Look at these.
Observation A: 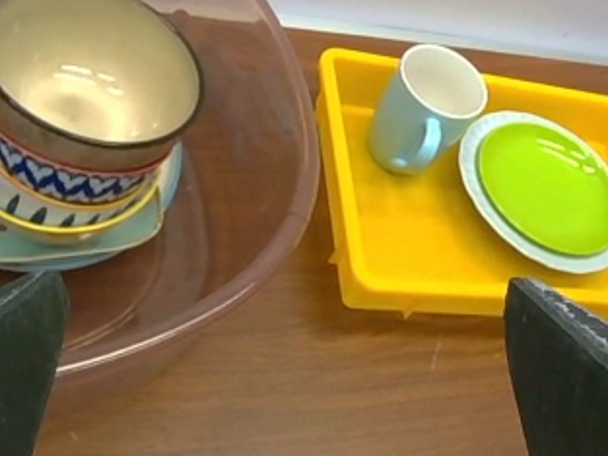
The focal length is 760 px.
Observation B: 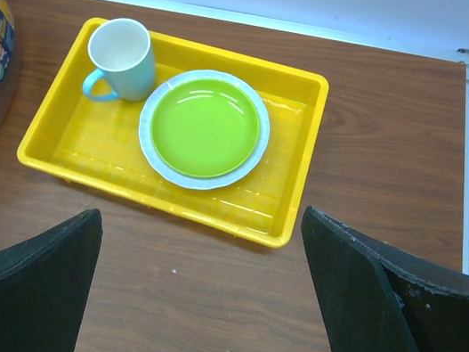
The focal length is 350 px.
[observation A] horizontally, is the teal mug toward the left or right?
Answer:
right
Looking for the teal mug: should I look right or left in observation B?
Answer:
left
